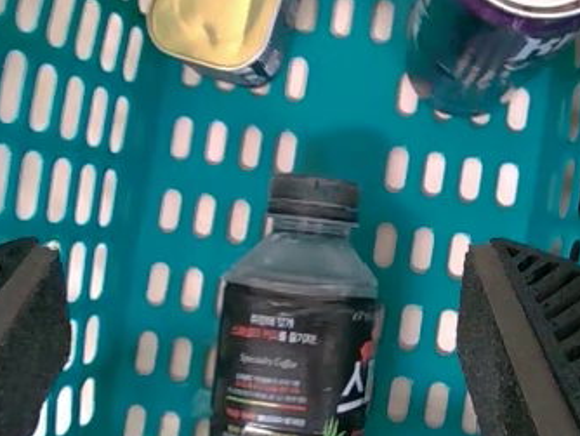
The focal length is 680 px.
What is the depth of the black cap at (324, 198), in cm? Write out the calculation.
Actual size ≈ 3.7 cm
Opposite edges: (269, 193), (357, 202)
Size in the image = √((357 − 269)² + (202 − 193)²) = 88 px
Depth = focal length × actual size ÷ size in the image = 680 × 3.7 ÷ 88 = 28.6 cm
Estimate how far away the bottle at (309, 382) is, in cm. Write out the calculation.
Actual size ≈ 6.3 cm
Opposite edges: (215, 370), (370, 391)
Size in the image = √((370 − 215)² + (391 − 370)²) = 156 px
Depth = focal length × actual size ÷ size in the image = 680 × 6.3 ÷ 156 = 27.5 cm
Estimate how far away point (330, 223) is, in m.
0.28
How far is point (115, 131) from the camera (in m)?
0.31
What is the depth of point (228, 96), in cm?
34.2
